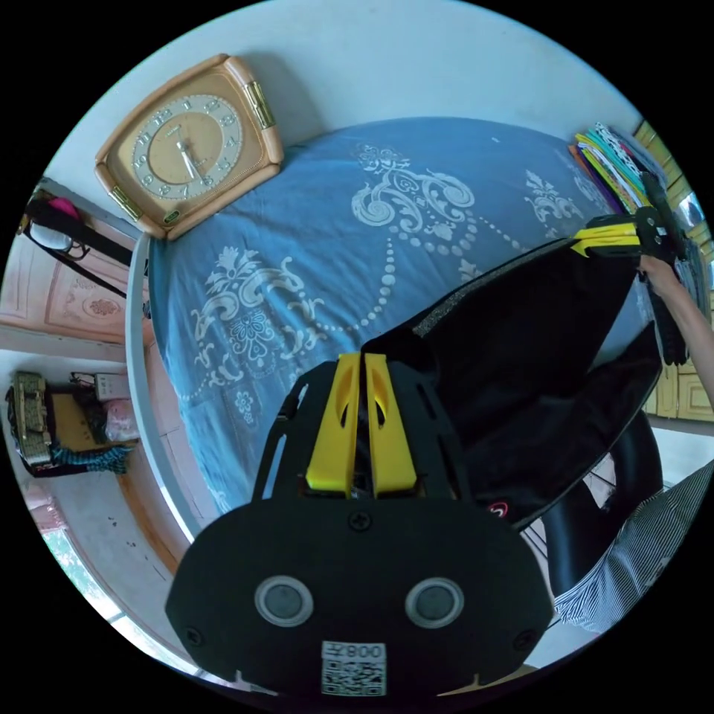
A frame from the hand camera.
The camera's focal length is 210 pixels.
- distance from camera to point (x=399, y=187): 43 centimeters.
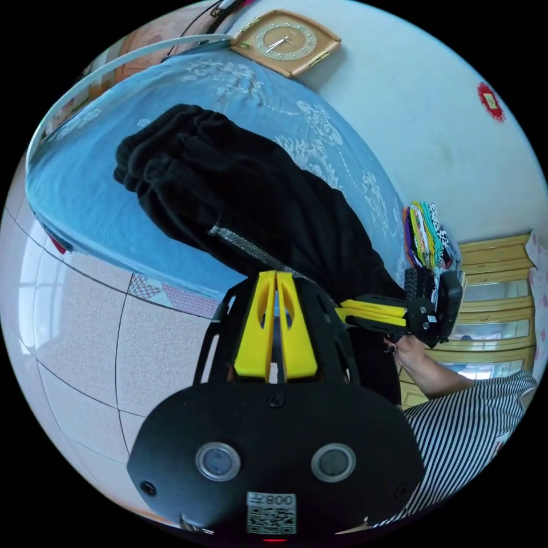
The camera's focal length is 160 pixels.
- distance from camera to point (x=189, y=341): 93 centimeters.
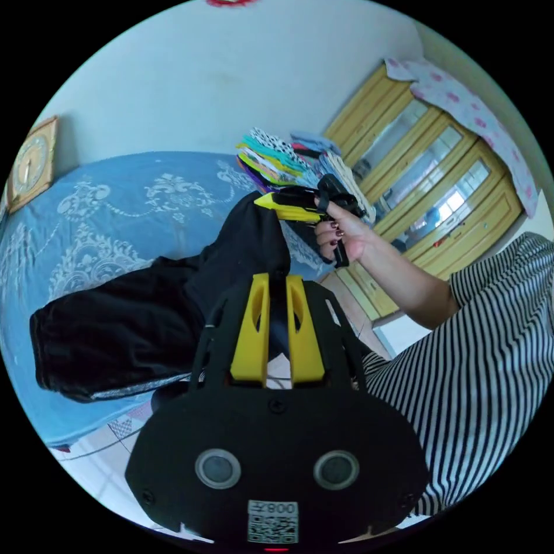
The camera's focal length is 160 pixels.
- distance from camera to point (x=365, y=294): 228 centimeters.
